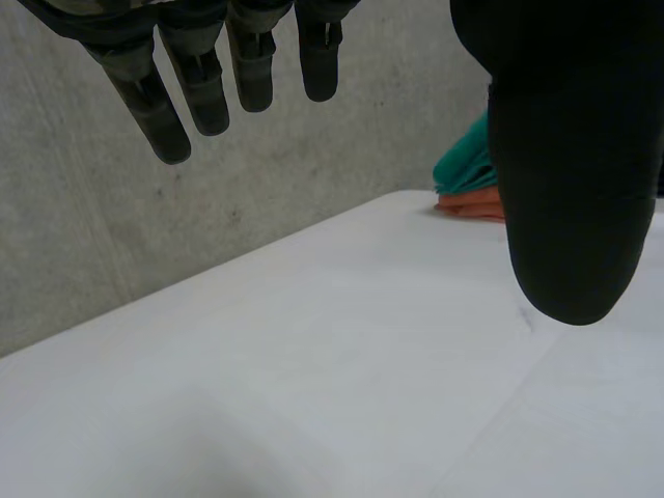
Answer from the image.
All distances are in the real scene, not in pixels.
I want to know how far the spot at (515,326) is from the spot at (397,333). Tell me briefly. About 111 mm.
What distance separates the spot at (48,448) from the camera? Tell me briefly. Roughly 343 mm from the viewpoint.
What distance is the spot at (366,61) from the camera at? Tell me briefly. I'd estimate 889 mm.
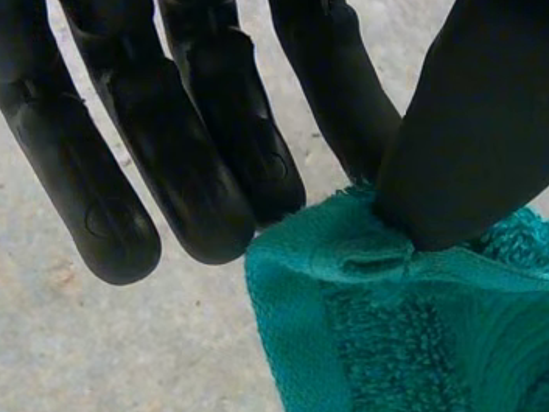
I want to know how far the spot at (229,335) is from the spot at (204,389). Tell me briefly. About 65 mm.
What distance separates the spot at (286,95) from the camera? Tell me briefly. Roughly 732 mm from the viewpoint.
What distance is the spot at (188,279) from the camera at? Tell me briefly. I'd estimate 671 mm.
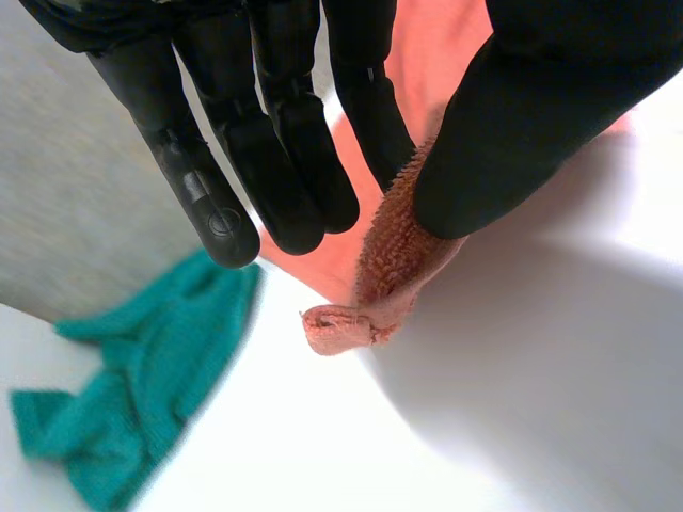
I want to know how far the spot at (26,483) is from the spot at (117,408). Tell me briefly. About 92 mm.
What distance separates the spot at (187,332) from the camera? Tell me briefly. Roughly 376 mm from the viewpoint.
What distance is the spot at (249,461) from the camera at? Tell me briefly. I'd estimate 259 mm.
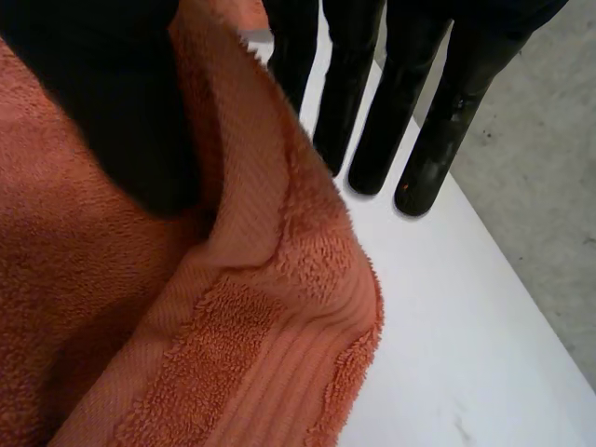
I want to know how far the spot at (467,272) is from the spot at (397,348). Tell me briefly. About 208 mm.
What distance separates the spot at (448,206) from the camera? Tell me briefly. Roughly 497 mm from the viewpoint.
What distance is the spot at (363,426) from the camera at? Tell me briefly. I'd estimate 201 mm.
